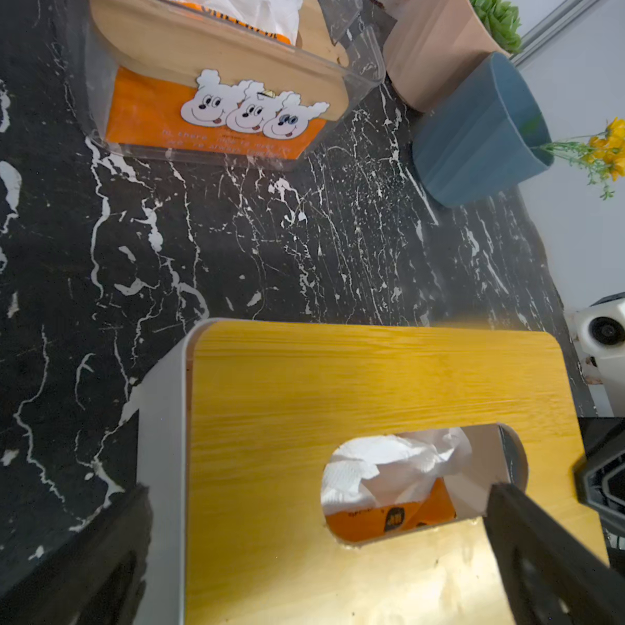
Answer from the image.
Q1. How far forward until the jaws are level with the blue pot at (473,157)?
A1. 14 inches from the fingertips.

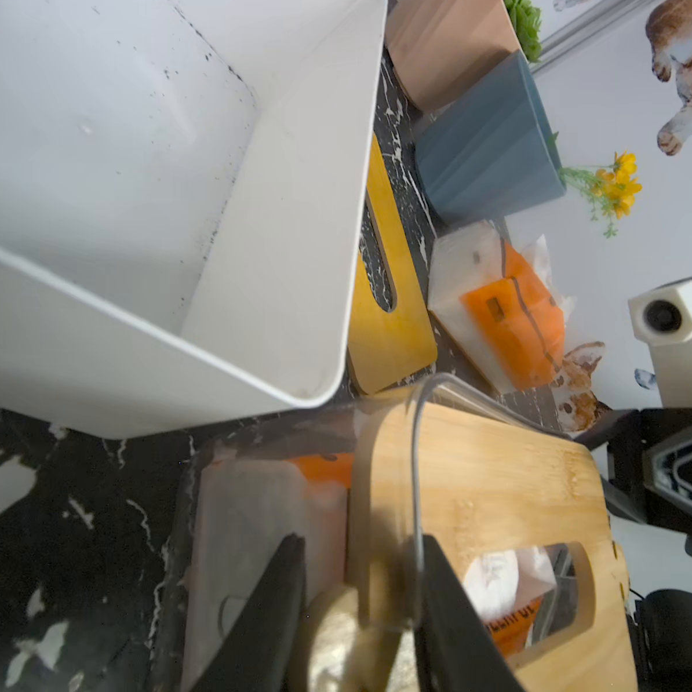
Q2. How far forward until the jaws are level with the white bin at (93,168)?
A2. 4 inches from the fingertips.

